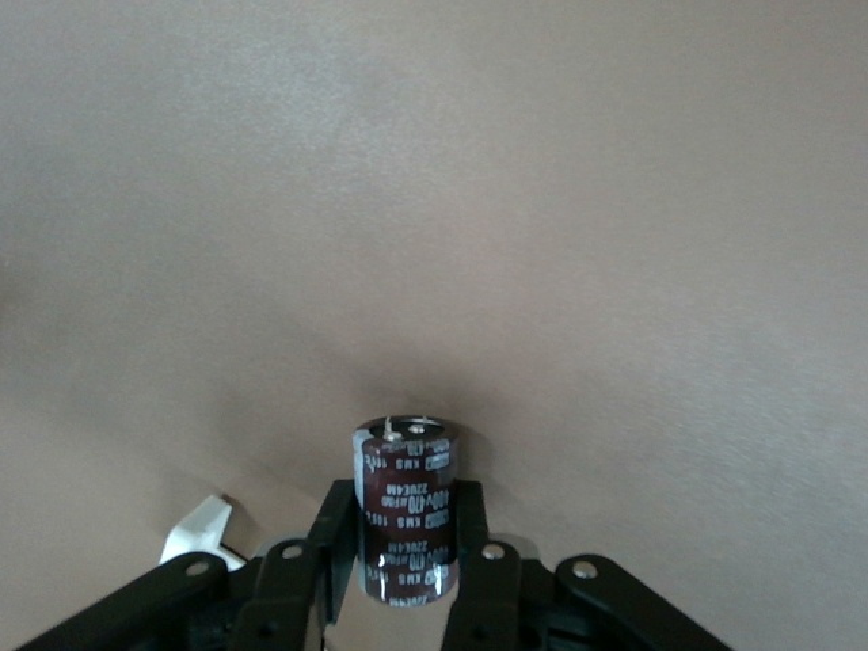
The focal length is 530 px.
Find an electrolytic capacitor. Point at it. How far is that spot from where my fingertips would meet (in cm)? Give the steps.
Where the fingertips would meet: pixel (405, 530), depth ≈ 16.4 cm
Electrolytic capacitor: pixel (403, 509), depth ≈ 13.9 cm
Forward = object depth - fingertip depth = 13.9 - 16.4 = -2.5 cm
Right of the fingertips ≈ 0.1 cm
Down from the fingertips ≈ -1.5 cm
Straight-line distance = √(forward² + right² + down²) = √((-2.5)² + 0.1² + (-1.5)²) = 2.9 cm
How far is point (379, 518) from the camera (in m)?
0.140
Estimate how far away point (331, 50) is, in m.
0.156
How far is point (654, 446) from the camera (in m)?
0.162
